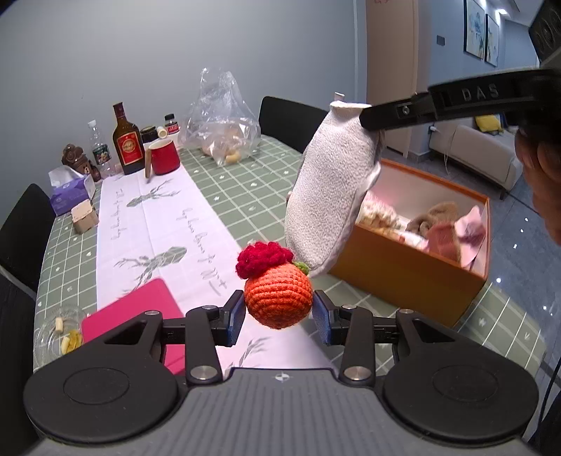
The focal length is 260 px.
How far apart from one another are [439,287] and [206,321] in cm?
30.0

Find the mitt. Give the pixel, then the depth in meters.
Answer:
(330, 196), 0.161 meters

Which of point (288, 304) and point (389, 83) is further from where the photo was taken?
point (389, 83)

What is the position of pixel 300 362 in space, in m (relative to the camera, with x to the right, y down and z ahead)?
(0.024, 0.161, 0.303)

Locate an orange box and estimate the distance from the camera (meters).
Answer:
(403,281), 0.319 meters

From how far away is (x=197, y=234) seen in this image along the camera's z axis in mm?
512

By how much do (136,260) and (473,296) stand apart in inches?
22.23

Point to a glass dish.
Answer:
[58,333]

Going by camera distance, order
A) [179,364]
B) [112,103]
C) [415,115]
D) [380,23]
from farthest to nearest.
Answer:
1. [380,23]
2. [112,103]
3. [179,364]
4. [415,115]

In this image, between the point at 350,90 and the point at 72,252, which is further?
the point at 350,90

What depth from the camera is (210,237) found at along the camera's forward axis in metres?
0.50

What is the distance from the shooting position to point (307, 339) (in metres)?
0.33

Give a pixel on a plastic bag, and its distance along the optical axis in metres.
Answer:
(221,123), 0.691 metres

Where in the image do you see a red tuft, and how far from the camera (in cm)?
[264,259], 14.5 cm

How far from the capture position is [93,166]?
78.6cm

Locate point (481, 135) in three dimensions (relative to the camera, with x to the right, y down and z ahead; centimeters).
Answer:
(182.5, -89.9, 174.1)

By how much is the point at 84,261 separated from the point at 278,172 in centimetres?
53.8

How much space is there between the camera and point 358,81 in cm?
133.6

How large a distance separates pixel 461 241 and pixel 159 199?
673 millimetres

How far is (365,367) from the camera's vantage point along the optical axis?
0.06 meters

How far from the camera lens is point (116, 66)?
670 millimetres

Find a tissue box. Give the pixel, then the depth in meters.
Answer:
(70, 191), 0.617 meters

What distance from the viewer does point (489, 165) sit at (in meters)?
1.78
